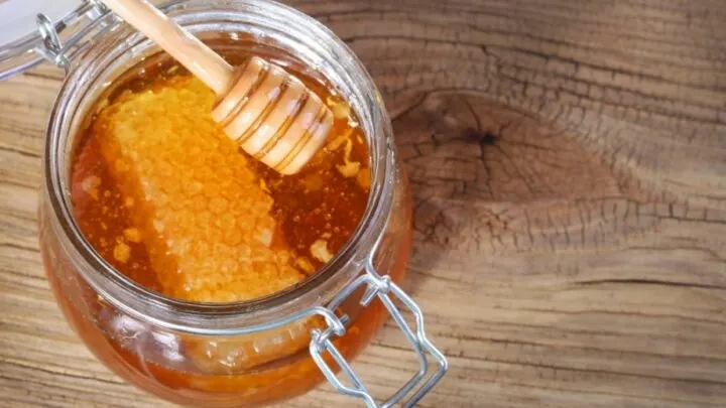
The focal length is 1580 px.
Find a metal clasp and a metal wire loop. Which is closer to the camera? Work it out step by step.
Metal clasp: at (50, 43), depth ≈ 43.8 cm
Metal wire loop: at (412, 336), depth ≈ 39.3 cm
Depths: 39.3 < 43.8
Answer: metal wire loop
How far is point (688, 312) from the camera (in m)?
0.48
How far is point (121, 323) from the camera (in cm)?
41.3
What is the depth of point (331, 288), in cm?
39.7
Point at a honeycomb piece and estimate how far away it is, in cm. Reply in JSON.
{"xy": [194, 195], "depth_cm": 41.6}
